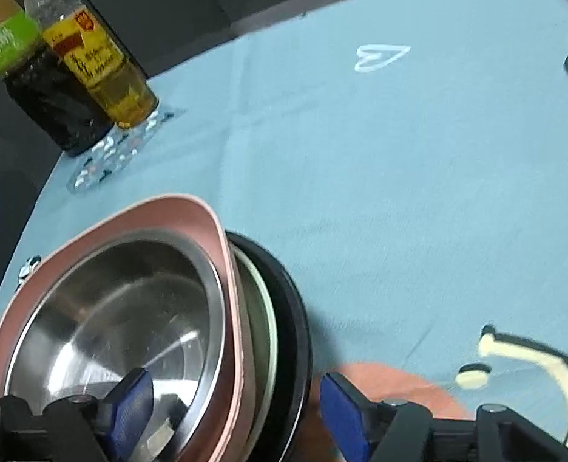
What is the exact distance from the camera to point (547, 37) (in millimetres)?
287

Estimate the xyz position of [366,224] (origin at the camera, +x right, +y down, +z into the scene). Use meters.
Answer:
(0.046, -0.004, 0.251)

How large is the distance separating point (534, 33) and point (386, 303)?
0.853ft

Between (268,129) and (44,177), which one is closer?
(268,129)

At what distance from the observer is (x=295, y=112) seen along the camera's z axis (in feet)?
1.142

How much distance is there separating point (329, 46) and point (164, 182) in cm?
19.5

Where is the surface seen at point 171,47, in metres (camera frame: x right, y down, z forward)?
(-0.298, -0.512, 1.153)

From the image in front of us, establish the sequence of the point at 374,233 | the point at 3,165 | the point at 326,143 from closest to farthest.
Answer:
the point at 374,233
the point at 326,143
the point at 3,165

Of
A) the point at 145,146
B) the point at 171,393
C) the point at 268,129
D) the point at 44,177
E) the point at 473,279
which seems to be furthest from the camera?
the point at 44,177

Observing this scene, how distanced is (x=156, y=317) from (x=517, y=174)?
0.662 feet

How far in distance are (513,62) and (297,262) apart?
21.8 cm

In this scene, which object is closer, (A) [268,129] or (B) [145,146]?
(A) [268,129]

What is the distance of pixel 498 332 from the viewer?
18.2 centimetres

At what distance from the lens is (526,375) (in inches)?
6.45

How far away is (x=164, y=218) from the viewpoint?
0.599 feet

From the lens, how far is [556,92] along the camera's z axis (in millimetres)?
252

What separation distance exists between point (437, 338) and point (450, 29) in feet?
0.899

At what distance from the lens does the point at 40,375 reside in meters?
0.167

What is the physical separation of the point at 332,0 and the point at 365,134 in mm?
1568

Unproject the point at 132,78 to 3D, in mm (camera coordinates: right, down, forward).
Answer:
(-156, -165, 441)

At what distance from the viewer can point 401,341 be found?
0.654 feet

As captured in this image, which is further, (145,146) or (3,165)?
(3,165)

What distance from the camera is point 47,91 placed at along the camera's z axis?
0.426m
